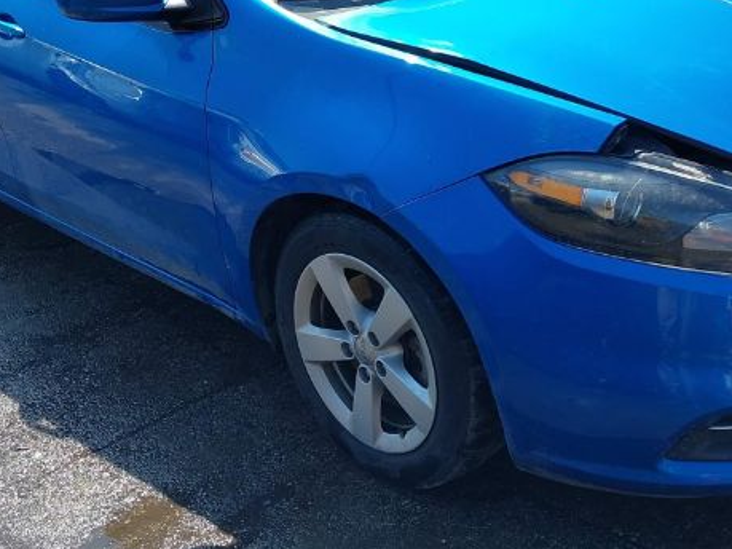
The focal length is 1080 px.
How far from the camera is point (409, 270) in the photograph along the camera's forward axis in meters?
2.30

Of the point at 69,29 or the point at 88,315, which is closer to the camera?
the point at 69,29

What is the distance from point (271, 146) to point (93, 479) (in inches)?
40.8

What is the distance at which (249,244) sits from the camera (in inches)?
107

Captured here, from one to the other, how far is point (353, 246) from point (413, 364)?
33 centimetres

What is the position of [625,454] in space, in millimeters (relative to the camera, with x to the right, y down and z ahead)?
(519, 357, 2159)

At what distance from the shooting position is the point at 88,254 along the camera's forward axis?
14.0ft

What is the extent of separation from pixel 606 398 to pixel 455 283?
0.38m

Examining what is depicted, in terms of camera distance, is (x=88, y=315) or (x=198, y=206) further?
(x=88, y=315)

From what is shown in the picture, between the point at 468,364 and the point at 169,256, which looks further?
the point at 169,256

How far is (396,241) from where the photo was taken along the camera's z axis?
2325 millimetres

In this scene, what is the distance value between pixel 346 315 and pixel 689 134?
910 millimetres

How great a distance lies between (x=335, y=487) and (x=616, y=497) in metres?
0.69

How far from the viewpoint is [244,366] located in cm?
336

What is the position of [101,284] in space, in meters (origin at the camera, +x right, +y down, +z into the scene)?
(-0.95, 0.03, 3.99)

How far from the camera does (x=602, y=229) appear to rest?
2.04 meters

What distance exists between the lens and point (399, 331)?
244 cm

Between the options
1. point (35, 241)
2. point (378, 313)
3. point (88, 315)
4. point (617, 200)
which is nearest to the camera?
point (617, 200)

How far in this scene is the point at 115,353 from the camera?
351 cm

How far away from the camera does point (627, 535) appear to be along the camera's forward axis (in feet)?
8.10

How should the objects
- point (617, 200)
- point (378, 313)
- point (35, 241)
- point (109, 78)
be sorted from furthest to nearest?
1. point (35, 241)
2. point (109, 78)
3. point (378, 313)
4. point (617, 200)

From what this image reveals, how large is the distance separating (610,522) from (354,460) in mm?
649

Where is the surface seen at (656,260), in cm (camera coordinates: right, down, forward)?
(55, -2, 201)
